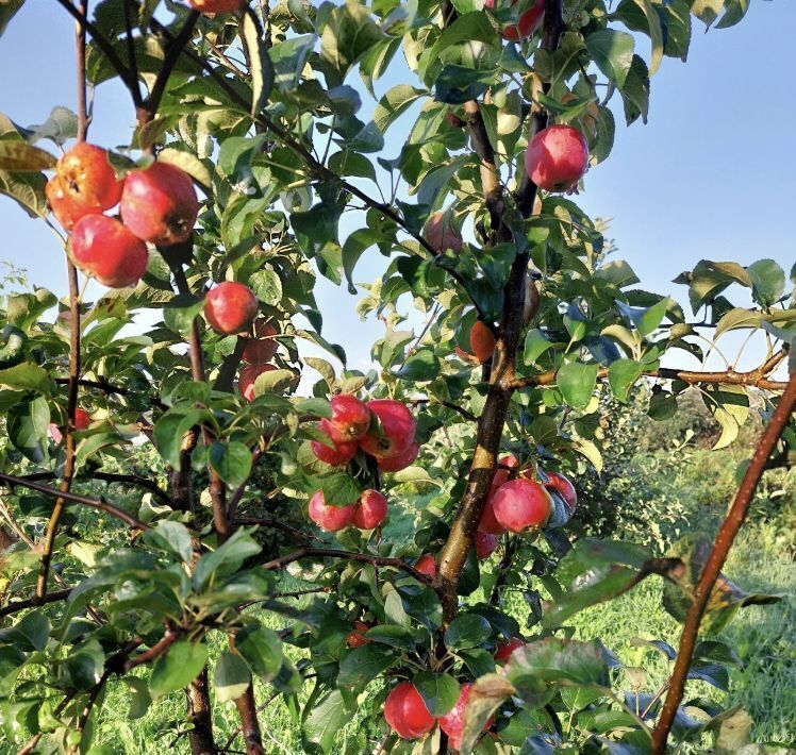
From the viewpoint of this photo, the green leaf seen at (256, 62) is 59 cm away.
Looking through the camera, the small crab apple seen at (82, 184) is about 61 cm away.
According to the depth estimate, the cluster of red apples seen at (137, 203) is 60 cm from the camera.
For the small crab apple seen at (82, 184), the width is 5 cm.
